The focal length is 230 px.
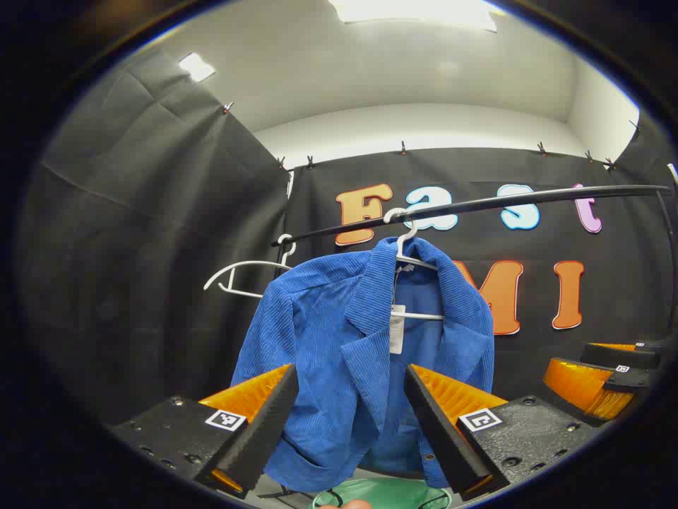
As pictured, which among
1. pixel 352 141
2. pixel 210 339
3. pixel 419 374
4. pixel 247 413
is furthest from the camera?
pixel 352 141

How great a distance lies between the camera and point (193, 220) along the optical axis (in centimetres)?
65.4

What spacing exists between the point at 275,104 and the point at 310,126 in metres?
0.490

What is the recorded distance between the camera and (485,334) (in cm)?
25.3

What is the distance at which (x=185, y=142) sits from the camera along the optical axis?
555mm

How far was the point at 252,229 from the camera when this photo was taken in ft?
3.197

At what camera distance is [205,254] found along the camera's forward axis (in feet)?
2.325

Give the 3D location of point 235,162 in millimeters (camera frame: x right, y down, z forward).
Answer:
(-457, -453, 835)

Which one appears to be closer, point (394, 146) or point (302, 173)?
point (394, 146)

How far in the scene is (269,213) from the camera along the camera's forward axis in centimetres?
110.0

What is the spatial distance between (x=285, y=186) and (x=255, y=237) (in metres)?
0.455

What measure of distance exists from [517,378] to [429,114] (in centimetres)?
226.9

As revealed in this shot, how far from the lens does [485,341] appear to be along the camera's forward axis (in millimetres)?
242

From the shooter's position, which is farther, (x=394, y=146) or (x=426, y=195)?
(x=394, y=146)

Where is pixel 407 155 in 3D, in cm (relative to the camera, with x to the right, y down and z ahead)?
(33.7, -57.1, 99.8)

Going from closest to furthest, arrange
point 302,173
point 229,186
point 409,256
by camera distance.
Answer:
point 409,256 → point 229,186 → point 302,173

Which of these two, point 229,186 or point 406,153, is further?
point 406,153

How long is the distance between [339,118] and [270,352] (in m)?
2.352

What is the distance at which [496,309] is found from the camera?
624 millimetres

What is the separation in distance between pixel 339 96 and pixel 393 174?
151.7 centimetres

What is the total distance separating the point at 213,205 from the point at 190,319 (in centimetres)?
47.2

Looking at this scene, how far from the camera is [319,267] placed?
332mm

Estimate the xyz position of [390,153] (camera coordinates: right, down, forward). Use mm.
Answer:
(257, -597, 1046)
